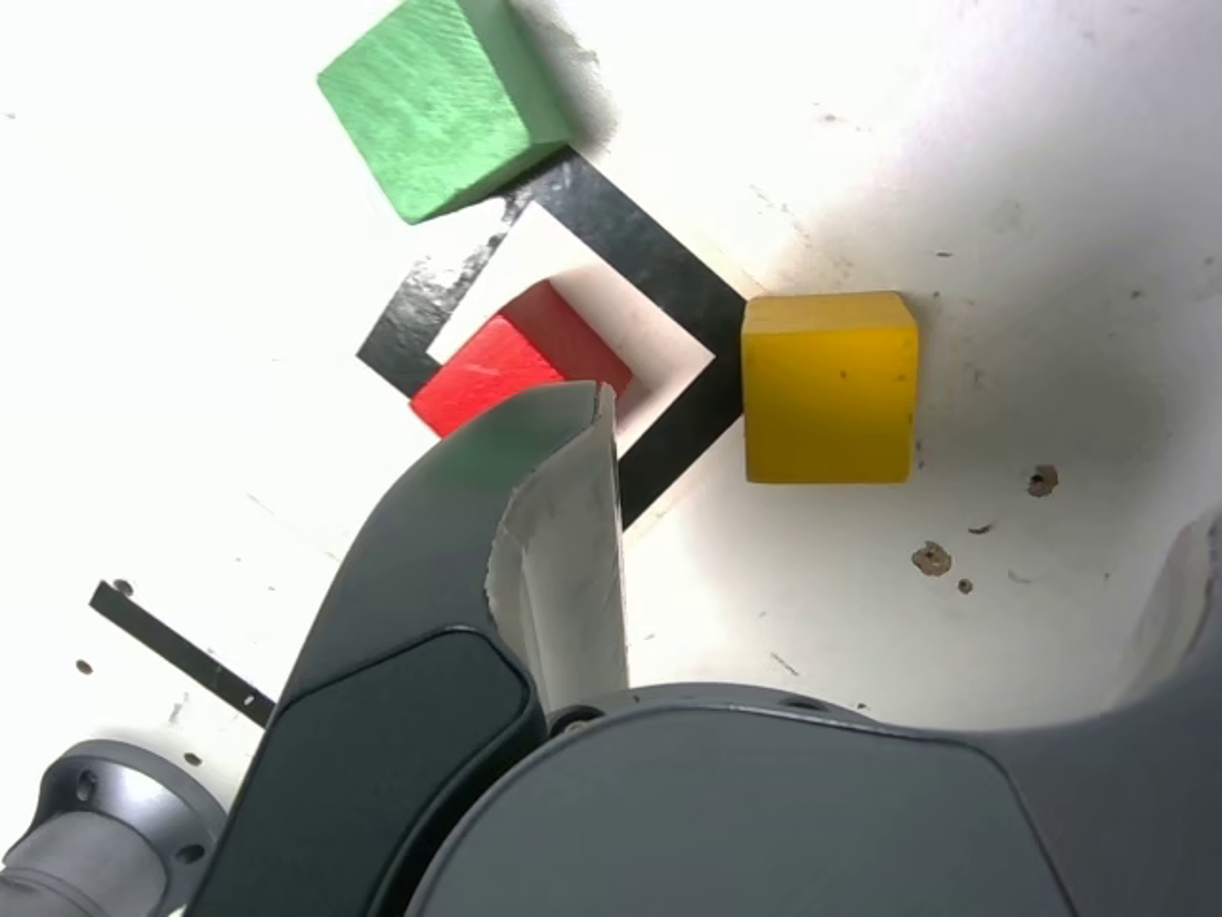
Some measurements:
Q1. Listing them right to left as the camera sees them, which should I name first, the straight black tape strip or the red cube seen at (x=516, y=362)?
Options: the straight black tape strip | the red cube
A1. the red cube

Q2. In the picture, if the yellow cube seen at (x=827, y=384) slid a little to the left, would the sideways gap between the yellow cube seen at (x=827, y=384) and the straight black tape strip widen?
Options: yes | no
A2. no

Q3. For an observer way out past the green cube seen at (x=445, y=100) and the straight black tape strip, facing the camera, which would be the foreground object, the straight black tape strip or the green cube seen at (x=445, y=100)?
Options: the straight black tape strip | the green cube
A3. the straight black tape strip

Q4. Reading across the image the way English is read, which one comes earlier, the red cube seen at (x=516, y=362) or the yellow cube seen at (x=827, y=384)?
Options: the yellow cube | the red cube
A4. the red cube

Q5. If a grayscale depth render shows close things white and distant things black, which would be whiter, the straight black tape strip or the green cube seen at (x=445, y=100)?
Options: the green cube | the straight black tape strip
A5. the green cube

